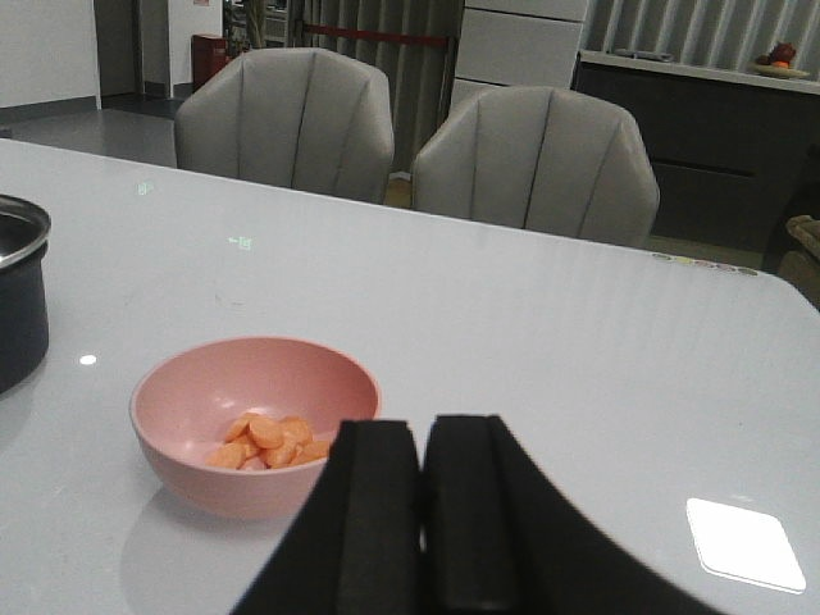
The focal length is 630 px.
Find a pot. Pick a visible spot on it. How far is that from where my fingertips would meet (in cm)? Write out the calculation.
Where the fingertips would meet: pixel (422, 465), depth ≈ 11.7 cm
Pot: pixel (23, 223), depth ≈ 46.0 cm
Ahead = object depth − fingertip depth = 46.0 − 11.7 = 34.3 cm
Right of the fingertips ≈ -28.0 cm
Down from the fingertips ≈ -8.2 cm
Distance = √(ahead² + right² + down²) = √(34.3² + (-28.0)² + (-8.2)²) = 45.0 cm
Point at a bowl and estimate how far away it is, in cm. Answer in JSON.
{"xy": [195, 393], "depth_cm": 38.6}
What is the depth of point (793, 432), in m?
0.496
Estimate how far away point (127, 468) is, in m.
0.368
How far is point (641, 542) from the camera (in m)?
0.364
